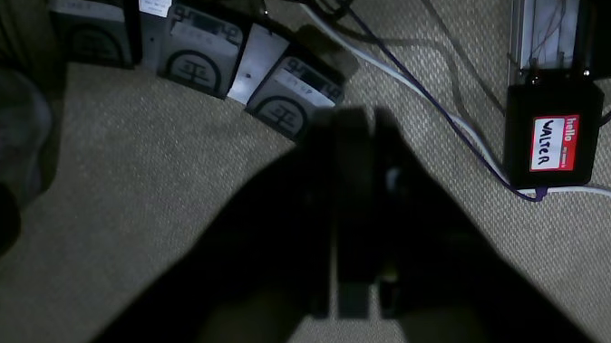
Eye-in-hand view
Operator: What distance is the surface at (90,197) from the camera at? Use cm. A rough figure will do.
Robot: approximately 86 centimetres
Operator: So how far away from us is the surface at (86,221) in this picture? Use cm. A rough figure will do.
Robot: approximately 89 centimetres
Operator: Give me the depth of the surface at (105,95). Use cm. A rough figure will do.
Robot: approximately 74 centimetres
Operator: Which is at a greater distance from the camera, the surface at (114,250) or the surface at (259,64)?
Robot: the surface at (114,250)
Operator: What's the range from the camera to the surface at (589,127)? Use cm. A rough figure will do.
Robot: approximately 57 centimetres
